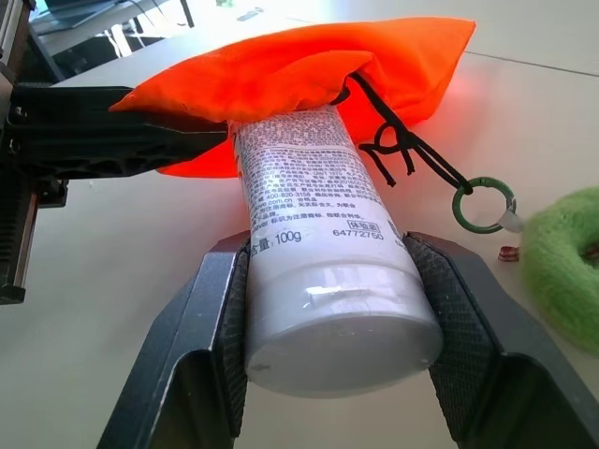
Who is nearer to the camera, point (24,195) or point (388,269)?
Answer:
point (388,269)
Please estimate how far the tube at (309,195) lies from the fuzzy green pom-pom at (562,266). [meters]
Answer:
0.087m
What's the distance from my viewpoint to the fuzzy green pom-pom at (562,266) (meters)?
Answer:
0.115m
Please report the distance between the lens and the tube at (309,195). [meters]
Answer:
0.089m
